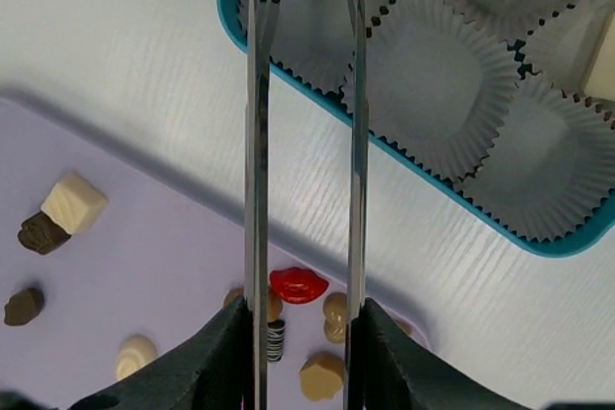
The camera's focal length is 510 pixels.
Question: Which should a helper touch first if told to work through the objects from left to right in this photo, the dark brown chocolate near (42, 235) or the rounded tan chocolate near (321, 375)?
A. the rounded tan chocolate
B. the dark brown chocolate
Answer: B.

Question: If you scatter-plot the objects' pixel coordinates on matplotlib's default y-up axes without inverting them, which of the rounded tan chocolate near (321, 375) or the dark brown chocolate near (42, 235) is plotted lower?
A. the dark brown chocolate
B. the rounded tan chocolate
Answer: A.

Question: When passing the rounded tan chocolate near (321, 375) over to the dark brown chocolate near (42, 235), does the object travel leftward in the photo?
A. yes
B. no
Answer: A.

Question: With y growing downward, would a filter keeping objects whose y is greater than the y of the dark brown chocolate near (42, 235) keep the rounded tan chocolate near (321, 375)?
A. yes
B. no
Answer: A.

